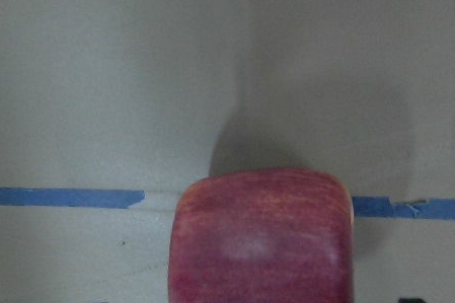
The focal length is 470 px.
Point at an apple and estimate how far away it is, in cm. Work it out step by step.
Position in the image: (261, 274)
Opposite edges: (169, 274), (352, 269)
Size in the image = sqrt((352 - 169)^2 + (274 - 269)^2) = 183 px
Actual size: about 6.0 cm
Depth = focal length * actual size / size in the image = 470 * 6.0 / 183 = 15.4 cm
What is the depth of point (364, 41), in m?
0.181
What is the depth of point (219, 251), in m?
0.154
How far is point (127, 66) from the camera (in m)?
0.202
